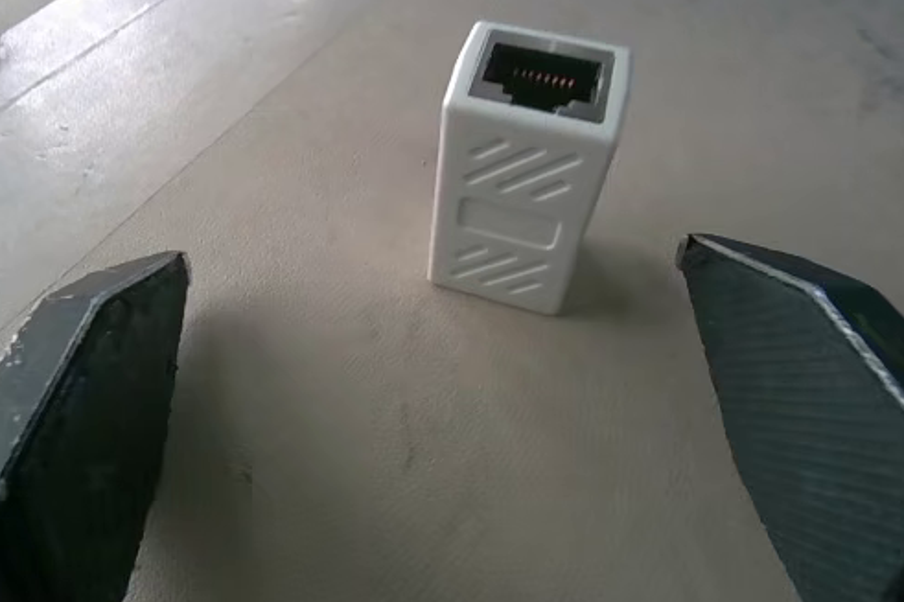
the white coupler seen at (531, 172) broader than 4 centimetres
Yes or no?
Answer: No
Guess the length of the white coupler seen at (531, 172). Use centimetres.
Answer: About 3.7 centimetres
